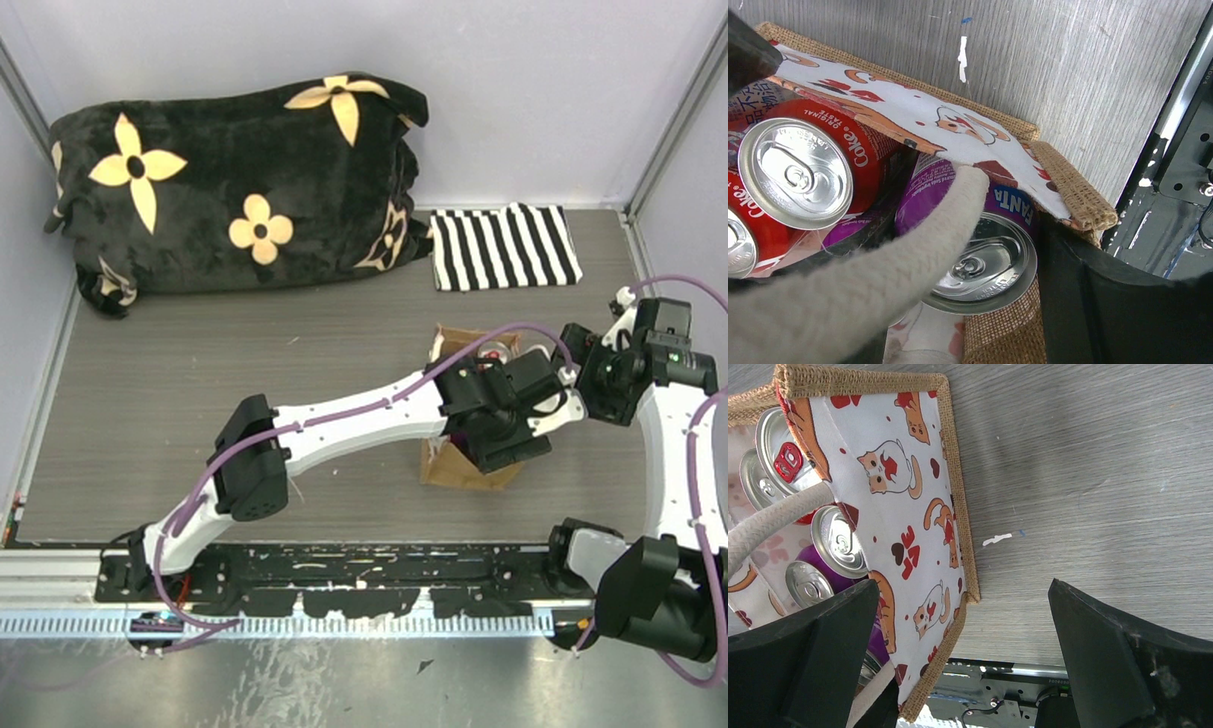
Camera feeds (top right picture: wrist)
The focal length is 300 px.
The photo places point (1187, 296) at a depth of 4.4 cm.
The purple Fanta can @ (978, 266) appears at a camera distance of 11.7 cm.
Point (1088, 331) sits 7.4 cm from the camera.
